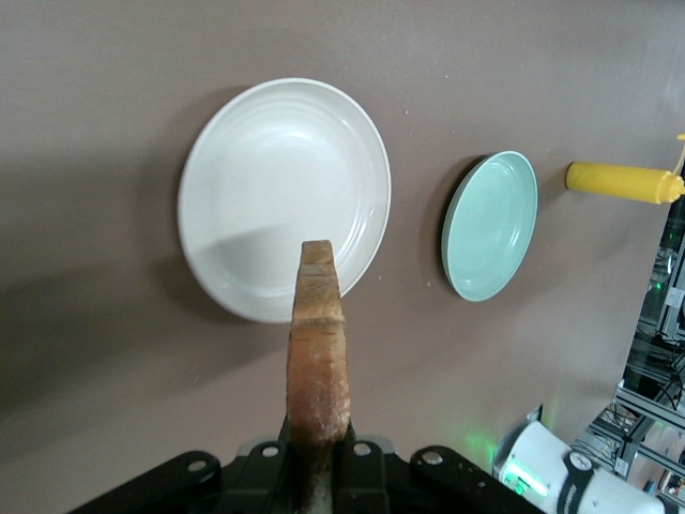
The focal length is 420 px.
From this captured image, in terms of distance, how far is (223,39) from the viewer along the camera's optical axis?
0.29m

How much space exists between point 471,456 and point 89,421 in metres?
0.67

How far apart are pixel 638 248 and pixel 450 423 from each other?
0.80 m

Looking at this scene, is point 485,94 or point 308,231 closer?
point 308,231

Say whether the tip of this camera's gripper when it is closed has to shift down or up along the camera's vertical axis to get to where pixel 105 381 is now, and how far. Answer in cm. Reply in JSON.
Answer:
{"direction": "down", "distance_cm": 2.7}

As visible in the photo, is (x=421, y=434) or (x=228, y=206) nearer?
(x=228, y=206)

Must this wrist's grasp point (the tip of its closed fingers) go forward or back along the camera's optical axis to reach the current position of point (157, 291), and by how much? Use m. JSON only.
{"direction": "forward", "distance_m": 0.149}

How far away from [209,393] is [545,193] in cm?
58.3

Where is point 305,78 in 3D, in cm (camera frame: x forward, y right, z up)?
(34.3, -3.4, 15.2)

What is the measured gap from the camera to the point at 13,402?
0.894 ft

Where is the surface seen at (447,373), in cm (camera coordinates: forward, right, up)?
(62.8, 15.4, -16.9)

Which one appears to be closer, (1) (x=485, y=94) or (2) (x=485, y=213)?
(1) (x=485, y=94)

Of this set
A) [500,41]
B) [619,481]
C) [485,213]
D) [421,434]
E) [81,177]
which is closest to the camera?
[81,177]

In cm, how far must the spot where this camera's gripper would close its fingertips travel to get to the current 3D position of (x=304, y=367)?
5.4

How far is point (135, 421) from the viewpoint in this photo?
1.083 ft

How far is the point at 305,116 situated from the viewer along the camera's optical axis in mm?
343

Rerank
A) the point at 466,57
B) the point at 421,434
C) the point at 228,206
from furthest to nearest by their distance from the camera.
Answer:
the point at 421,434
the point at 466,57
the point at 228,206

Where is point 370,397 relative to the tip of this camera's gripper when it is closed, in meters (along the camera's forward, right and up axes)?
(0.355, 0.041, -0.109)

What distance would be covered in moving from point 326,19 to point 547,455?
906 millimetres

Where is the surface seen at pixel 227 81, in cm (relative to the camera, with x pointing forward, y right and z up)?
(30.4, -8.7, 13.2)

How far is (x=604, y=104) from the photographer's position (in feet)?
2.35

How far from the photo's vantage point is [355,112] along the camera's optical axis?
1.184ft

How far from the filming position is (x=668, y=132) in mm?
984

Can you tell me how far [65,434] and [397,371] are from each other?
36.5 cm

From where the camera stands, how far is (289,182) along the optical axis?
35.2 cm

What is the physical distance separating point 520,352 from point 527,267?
18.5 cm

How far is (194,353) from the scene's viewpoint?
347 millimetres
